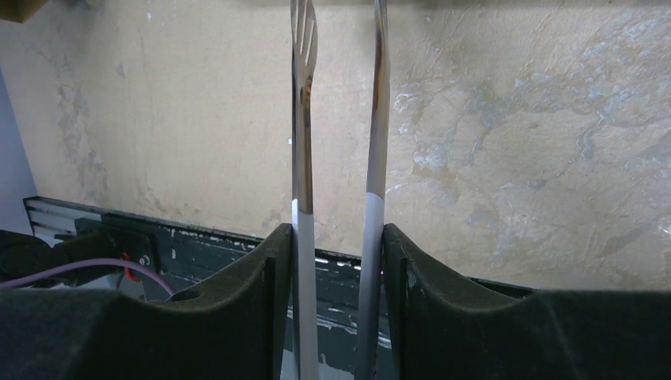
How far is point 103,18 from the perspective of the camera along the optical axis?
38.4cm

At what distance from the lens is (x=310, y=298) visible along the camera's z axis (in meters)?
0.135

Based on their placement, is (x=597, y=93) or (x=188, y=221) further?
(x=188, y=221)

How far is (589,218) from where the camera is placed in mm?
202

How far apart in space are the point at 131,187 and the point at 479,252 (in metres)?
0.427

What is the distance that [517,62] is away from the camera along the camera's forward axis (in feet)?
0.660

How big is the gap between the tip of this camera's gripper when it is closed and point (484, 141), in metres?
0.128

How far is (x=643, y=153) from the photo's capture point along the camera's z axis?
18.2cm

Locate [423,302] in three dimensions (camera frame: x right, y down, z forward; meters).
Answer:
(0.017, 0.023, 0.072)

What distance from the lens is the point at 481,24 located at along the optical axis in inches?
8.08

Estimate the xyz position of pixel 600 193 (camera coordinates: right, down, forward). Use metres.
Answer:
(0.151, -0.001, 0.196)

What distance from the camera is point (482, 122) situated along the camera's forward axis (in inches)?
8.62

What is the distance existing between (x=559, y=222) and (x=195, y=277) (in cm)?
38.4

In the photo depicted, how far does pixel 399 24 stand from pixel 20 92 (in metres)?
0.631

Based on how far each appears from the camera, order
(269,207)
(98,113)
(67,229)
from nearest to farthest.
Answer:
(269,207) → (98,113) → (67,229)

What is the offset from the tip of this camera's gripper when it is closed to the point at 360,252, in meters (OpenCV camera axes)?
(0.017, 0.034, 0.142)

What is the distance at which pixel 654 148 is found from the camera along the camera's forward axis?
0.589 ft

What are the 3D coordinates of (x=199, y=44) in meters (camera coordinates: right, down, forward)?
(-0.136, -0.143, 0.323)

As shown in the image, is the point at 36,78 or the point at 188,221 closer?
the point at 188,221

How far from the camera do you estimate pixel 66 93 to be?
465 millimetres

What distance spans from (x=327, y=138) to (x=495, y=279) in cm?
16.5

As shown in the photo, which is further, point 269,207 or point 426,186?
point 269,207

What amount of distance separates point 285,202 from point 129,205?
0.894 ft

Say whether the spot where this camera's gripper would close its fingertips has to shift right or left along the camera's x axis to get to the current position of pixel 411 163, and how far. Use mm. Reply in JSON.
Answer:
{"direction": "right", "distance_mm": 52}

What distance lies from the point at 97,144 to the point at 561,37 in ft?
1.736

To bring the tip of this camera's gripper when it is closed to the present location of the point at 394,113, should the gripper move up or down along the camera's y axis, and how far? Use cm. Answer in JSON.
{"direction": "up", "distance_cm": 7.4}

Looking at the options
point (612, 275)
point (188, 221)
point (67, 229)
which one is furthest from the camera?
point (67, 229)
